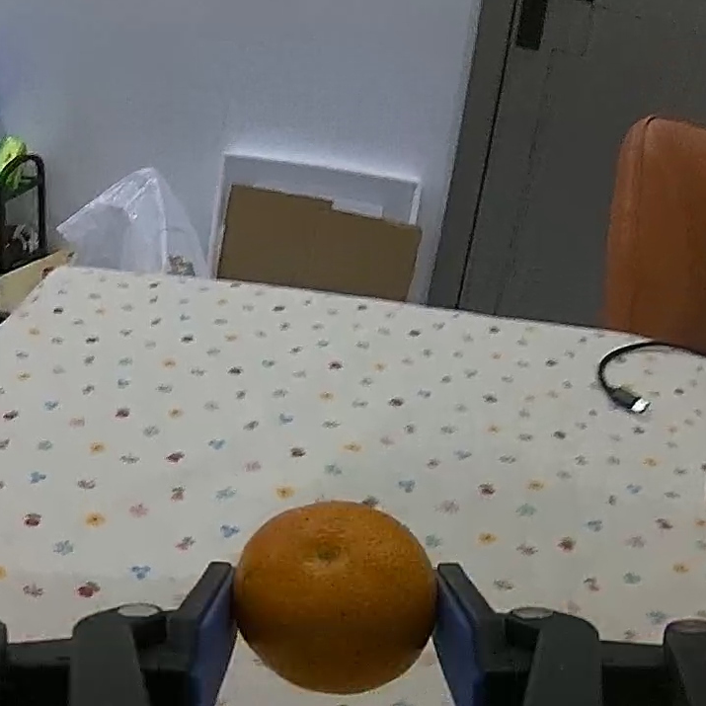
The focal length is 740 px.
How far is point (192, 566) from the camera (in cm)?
27.1
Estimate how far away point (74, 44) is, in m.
1.52
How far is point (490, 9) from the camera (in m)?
1.39
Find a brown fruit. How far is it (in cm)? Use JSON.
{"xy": [333, 594], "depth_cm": 13.1}
